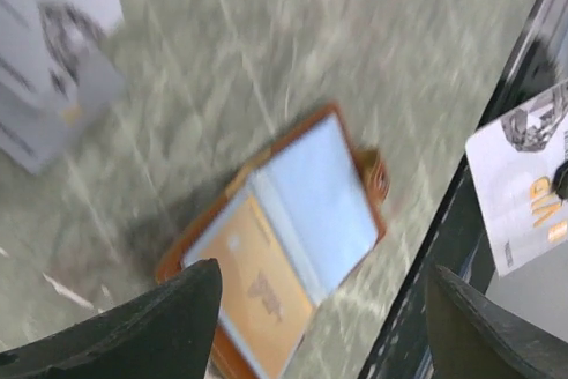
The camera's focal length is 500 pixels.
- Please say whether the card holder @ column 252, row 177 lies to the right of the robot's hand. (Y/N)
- N
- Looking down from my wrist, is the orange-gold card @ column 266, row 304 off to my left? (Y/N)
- Y
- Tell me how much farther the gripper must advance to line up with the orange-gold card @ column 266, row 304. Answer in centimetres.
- 4.6 cm ahead.
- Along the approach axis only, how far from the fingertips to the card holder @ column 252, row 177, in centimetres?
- Close to 9.9 cm.
